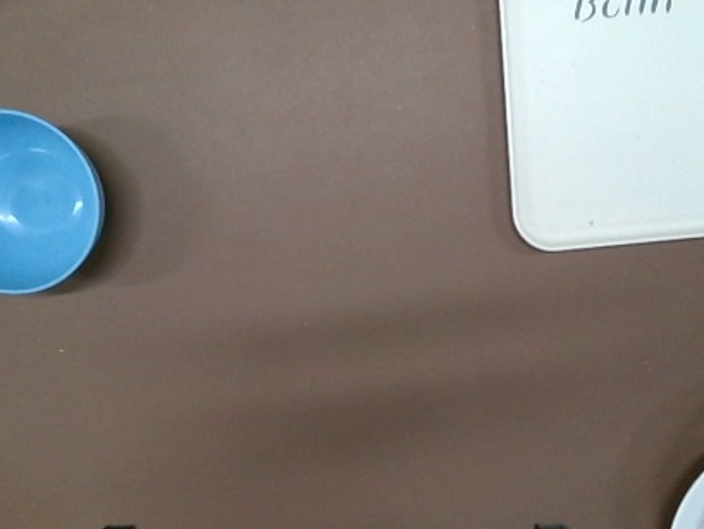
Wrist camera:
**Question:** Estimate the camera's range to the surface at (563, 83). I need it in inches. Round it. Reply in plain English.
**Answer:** Seen from the camera, the surface at (563, 83) lies at a depth of 21in.

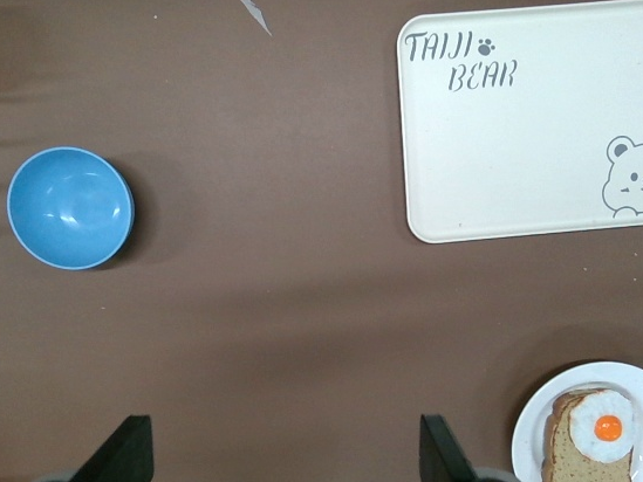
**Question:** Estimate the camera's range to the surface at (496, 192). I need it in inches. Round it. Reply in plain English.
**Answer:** Seen from the camera, the surface at (496, 192) lies at a depth of 22in.

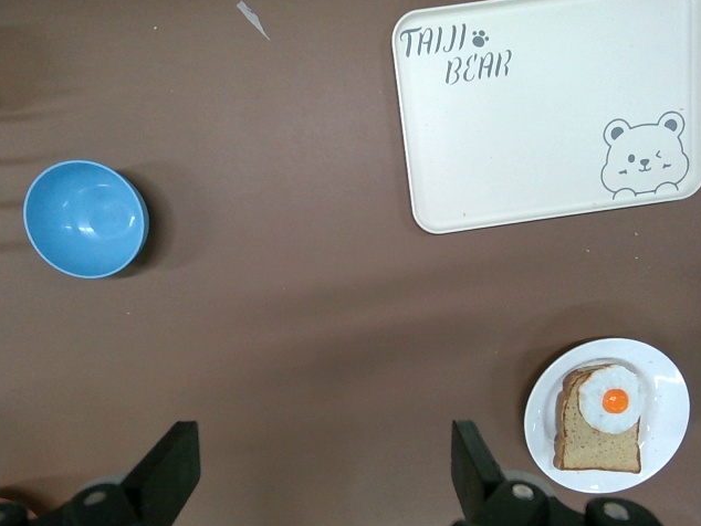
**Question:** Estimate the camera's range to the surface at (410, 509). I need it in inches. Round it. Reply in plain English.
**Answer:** Seen from the camera, the surface at (410, 509) lies at a depth of 24in.

